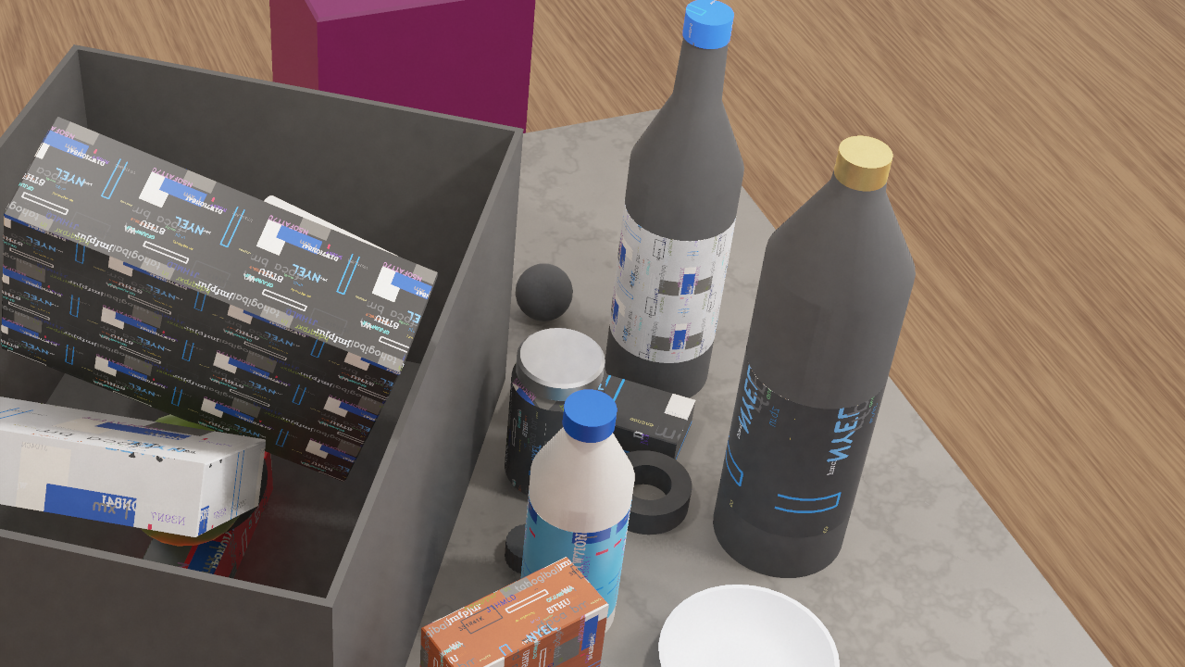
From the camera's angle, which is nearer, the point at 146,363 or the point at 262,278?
the point at 262,278

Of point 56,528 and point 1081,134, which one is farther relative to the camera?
point 1081,134

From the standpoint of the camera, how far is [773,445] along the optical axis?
1.07m

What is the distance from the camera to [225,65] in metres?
3.03

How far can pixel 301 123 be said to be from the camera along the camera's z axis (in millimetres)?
1141

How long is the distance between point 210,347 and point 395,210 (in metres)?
0.28

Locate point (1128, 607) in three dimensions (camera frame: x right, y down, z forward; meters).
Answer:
(0.699, 0.357, 2.294)

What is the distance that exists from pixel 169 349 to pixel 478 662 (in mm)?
237

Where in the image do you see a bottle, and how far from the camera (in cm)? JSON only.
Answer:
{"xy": [679, 220], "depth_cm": 114.6}

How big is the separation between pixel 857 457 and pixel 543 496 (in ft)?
0.68

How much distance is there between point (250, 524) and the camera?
3.668 feet

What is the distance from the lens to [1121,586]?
2.32 meters

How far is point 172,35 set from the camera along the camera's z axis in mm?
3087

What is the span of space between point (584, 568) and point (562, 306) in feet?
0.98

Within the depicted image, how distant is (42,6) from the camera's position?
122.79 inches

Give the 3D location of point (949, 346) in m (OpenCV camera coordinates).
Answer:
(0.538, 0.020, 2.647)

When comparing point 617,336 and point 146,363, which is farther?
point 617,336

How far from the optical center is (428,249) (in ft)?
3.90
